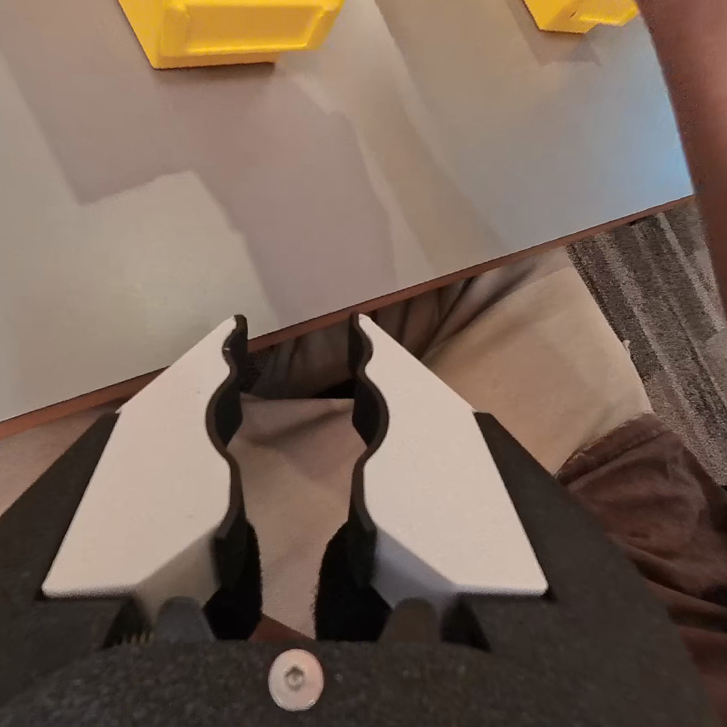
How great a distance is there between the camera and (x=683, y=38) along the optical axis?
0.534 ft

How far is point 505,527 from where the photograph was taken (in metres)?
0.075

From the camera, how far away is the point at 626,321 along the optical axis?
1.579 m

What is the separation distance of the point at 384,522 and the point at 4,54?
26.2 centimetres

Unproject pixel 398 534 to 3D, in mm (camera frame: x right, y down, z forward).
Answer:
(5, 27, 71)

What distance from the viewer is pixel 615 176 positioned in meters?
0.437

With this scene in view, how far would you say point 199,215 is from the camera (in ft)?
0.704

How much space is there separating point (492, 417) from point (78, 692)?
0.271 ft

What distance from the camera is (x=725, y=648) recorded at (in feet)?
0.906

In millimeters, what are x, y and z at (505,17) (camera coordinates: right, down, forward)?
(120, -306, 425)

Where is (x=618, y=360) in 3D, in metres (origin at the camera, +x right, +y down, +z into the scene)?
(0.210, -0.001, 0.416)

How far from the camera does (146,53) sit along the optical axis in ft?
0.710

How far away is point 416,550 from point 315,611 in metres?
0.186

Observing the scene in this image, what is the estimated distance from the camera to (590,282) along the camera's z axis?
1.540 meters

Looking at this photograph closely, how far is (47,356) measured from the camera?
0.532 ft
